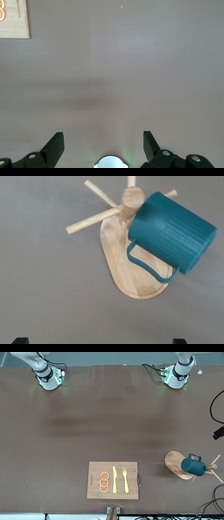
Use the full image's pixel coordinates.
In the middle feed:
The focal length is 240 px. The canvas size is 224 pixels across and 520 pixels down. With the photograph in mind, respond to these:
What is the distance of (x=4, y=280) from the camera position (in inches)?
22.23

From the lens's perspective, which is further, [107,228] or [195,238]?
[107,228]

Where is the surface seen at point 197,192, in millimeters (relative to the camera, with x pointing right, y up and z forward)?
(195, 155, 551)

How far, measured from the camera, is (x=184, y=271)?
0.322 m

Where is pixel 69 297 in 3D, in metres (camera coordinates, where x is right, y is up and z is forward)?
(-0.098, -0.088, 0.567)

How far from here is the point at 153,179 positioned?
550 millimetres

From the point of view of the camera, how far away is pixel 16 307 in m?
0.569

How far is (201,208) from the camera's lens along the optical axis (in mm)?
553

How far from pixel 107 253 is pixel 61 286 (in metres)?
0.134

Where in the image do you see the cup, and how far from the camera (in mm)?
(174, 233), 309 mm

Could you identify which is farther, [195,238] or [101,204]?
[101,204]

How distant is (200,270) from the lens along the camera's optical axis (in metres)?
0.562

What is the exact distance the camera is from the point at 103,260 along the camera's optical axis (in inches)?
22.12

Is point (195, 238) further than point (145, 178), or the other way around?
point (145, 178)

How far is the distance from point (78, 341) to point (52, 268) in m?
0.182

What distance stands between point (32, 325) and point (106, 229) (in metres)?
0.282

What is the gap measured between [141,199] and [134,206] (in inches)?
0.43

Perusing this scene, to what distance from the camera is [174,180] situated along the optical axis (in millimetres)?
549
